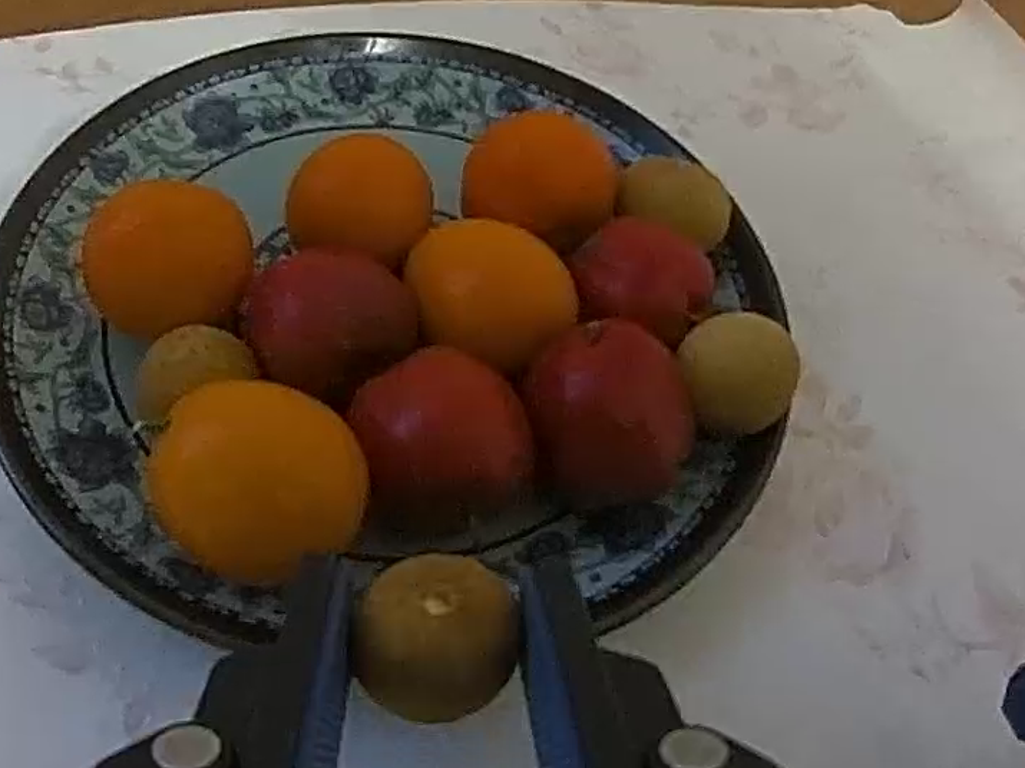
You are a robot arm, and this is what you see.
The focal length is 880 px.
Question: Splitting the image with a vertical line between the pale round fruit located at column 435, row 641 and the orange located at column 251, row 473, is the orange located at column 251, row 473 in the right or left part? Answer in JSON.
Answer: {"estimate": "left"}

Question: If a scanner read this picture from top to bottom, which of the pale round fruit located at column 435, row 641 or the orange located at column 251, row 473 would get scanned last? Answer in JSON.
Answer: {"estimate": "the pale round fruit"}

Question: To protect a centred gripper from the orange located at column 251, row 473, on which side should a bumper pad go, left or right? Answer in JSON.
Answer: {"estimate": "left"}

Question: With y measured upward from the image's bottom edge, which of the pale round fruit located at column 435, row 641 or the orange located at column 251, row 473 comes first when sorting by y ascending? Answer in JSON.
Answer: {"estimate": "the pale round fruit"}

